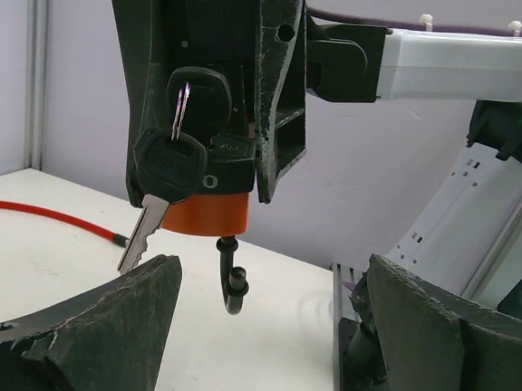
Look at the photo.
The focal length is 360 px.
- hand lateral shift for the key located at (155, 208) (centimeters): left 4.2
